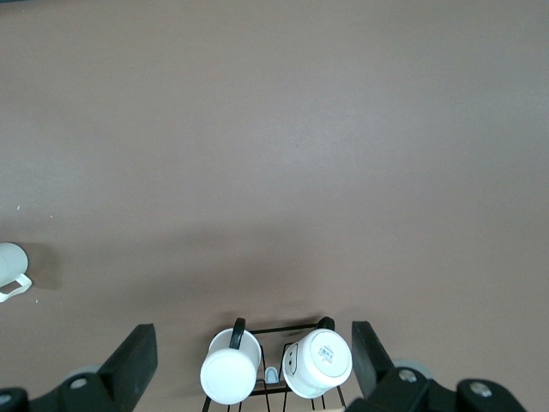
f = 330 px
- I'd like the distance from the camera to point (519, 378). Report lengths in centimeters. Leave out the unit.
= 67.1
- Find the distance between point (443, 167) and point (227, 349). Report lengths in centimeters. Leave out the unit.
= 50.6
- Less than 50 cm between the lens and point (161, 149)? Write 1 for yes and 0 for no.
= 0
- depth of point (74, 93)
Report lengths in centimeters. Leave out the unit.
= 60.7
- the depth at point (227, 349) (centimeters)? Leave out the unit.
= 51.4
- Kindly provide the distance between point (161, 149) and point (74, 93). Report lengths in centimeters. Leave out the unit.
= 18.9
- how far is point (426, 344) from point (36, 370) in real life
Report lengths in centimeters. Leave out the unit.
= 78.5
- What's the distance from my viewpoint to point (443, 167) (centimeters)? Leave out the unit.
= 62.7
